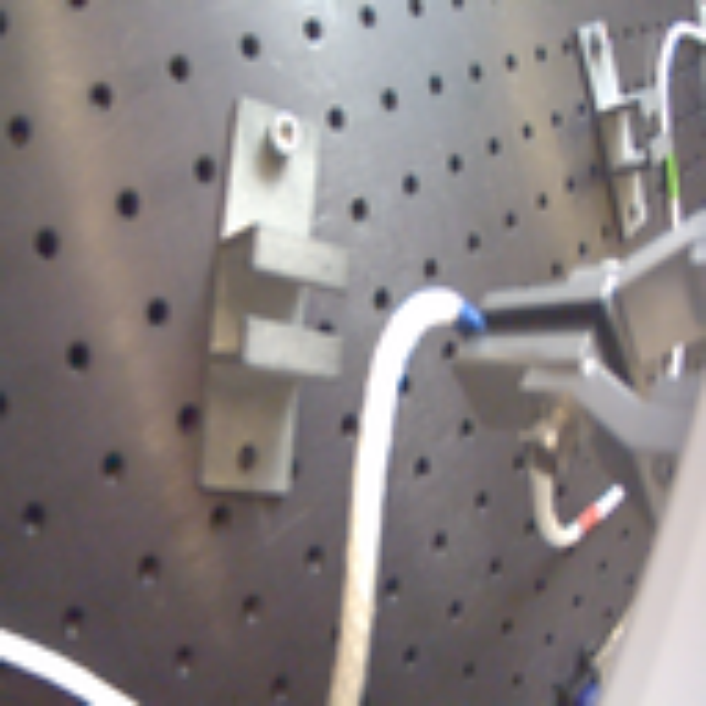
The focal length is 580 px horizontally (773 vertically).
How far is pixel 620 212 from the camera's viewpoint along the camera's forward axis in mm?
280

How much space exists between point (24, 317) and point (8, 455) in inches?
1.07

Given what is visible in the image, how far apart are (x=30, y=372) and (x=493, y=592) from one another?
185 millimetres

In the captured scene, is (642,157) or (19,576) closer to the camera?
(19,576)

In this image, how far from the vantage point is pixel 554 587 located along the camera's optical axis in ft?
0.833

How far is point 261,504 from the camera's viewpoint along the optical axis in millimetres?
172

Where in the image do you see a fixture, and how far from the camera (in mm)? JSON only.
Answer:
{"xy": [273, 306], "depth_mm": 167}

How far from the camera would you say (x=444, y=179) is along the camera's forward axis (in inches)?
8.40

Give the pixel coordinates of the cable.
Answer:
(372, 471)

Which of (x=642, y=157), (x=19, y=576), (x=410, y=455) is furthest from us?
(x=642, y=157)

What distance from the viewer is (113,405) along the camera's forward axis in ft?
0.482

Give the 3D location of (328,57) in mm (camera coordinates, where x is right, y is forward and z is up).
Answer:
(-10, 185, 75)

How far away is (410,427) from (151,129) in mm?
115

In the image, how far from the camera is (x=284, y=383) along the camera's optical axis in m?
0.172

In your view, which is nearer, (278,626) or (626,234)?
(278,626)

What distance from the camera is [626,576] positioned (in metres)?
0.293

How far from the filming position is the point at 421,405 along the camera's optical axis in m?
0.207

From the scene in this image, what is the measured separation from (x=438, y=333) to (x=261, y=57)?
0.096m

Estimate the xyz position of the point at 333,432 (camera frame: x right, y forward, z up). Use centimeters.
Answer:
(-0.8, 18.7, -1.8)
